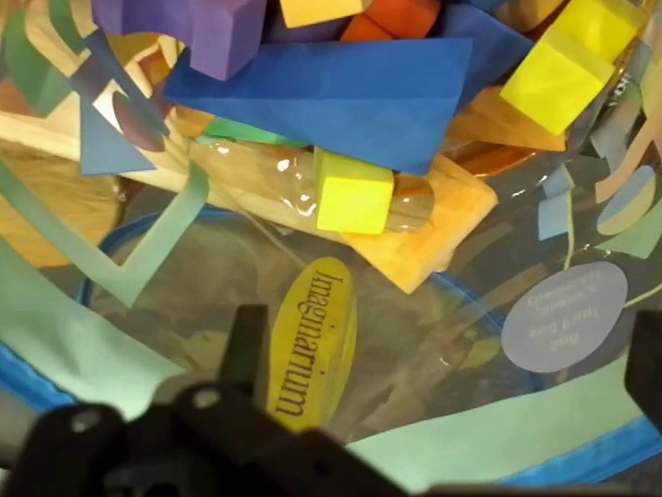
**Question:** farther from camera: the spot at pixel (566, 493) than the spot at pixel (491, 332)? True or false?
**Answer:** false

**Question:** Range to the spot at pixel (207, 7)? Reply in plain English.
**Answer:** 31.3cm.

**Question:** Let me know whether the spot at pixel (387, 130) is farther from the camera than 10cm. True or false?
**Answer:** true

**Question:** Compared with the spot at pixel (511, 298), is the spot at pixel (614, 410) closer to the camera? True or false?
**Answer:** true

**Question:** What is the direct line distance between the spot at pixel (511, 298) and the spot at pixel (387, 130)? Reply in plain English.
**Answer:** Straight line: 9.9cm.

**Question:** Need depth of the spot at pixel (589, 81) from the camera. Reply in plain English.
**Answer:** The spot at pixel (589, 81) sits about 30.6cm away.

